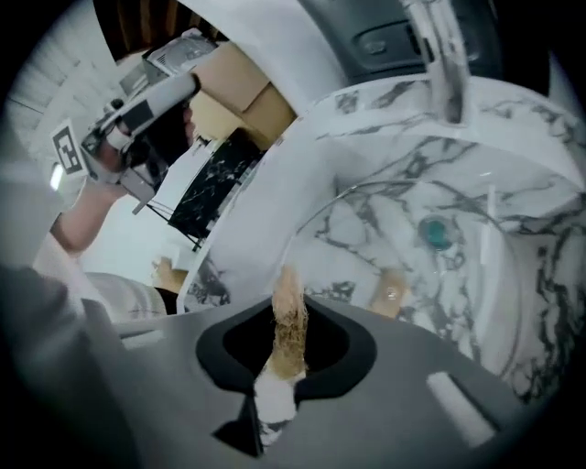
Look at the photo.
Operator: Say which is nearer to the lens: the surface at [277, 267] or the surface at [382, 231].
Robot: the surface at [382, 231]
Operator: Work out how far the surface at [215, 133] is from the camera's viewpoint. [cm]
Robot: about 61 cm
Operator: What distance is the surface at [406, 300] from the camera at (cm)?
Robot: about 14 cm
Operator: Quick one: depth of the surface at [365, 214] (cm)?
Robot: about 24 cm
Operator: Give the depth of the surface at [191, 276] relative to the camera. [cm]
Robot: about 16 cm
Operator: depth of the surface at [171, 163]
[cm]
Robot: about 15 cm
